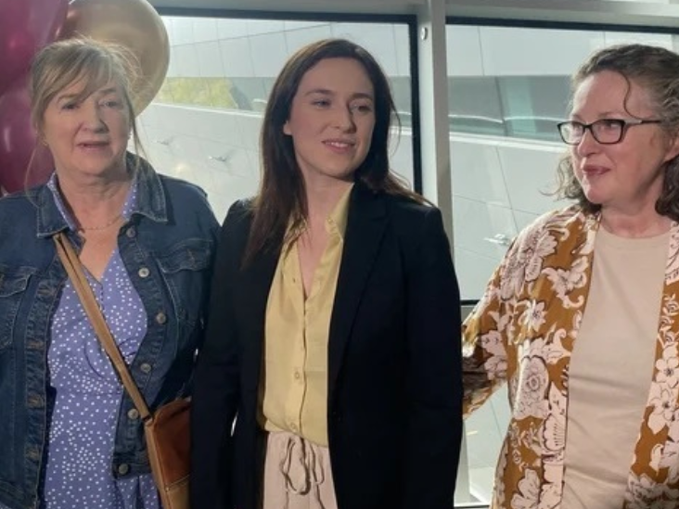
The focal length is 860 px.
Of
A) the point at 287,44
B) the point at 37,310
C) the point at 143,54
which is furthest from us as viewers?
the point at 287,44

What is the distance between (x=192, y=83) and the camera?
311 cm

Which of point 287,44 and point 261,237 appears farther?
point 287,44

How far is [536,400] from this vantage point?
1632 mm

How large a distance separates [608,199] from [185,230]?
802mm

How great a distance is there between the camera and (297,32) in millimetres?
3164

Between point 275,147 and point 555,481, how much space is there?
0.82 metres

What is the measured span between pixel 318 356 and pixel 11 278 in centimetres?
57

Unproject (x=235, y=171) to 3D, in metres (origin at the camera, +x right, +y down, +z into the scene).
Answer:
(-0.39, -0.31, 3.19)

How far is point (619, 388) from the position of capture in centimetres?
158

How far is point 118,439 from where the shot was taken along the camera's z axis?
151 centimetres

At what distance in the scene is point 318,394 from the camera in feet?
4.98

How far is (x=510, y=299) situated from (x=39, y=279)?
0.92 meters

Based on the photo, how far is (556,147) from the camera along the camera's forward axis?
3606mm

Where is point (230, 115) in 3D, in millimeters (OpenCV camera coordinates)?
(-405, -516, 3177)

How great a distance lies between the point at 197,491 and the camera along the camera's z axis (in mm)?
1586

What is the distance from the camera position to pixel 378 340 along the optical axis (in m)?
1.51

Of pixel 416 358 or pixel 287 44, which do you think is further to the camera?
pixel 287 44

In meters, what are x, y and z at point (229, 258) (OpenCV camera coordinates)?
(-0.21, 0.01, 1.60)

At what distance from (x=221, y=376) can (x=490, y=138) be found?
219 cm

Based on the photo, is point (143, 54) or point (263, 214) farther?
point (143, 54)

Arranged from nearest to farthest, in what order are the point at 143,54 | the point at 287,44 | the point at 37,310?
the point at 37,310
the point at 143,54
the point at 287,44

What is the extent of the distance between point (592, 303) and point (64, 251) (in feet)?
3.23
